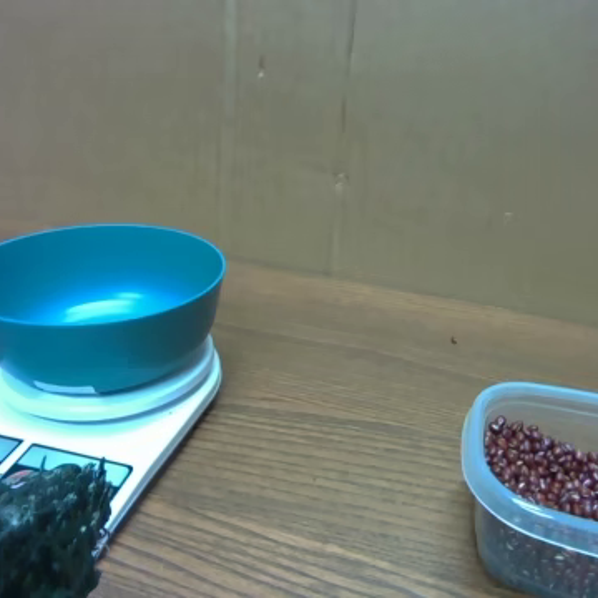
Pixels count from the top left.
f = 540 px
(1) Scanning this image right to left, as in Arabic, would you reach the blue bowl near (85, 299) after or before the centre?
Solution: After.
(2) For someone behind the camera facing the same way, is the blue bowl near (85, 299) on their right-hand side?
Solution: No.
